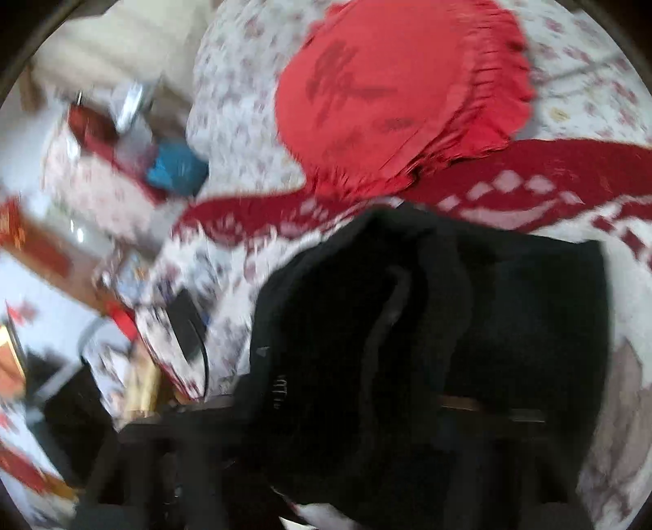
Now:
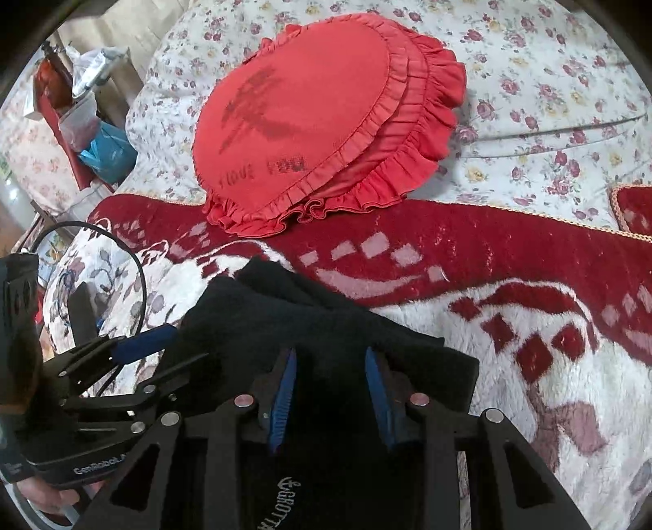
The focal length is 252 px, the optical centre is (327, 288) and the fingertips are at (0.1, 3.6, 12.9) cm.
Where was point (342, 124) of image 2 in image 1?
[436, 78]
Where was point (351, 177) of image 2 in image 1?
[460, 126]
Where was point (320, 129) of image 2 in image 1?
[417, 85]
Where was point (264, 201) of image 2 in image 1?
[380, 161]
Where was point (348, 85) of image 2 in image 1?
[427, 42]
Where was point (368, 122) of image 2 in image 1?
[460, 72]
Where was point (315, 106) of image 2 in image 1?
[404, 65]
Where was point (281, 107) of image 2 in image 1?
[368, 73]
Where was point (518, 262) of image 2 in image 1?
[624, 183]
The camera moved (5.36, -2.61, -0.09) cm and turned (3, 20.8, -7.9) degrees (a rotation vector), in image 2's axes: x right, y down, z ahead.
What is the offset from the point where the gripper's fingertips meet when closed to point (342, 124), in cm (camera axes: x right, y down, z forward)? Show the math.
Same point in image 1: (436, 78)
Lens distortion: too large to triangulate
Depth by eye ~ 21.2 cm
Right of the camera ~ 1.5 cm
Down from the camera ~ -16.3 cm
Offset = (right, down, depth) - fingertips = (1.5, -16.3, 21.2) - (0.1, 3.6, 12.9) = (1.4, -19.9, 8.3) cm
Between the fingers? no
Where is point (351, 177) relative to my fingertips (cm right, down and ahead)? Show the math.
Same point in image 1: (460, 126)
Lens distortion: too large to triangulate
Depth by eye ~ 24.2 cm
Right of the camera ~ 2.4 cm
Down from the camera ~ -11.6 cm
Offset = (right, down, depth) - fingertips = (2.4, -11.6, 24.2) - (0.1, 3.6, 12.9) = (2.3, -15.2, 11.3) cm
Between the fingers? no
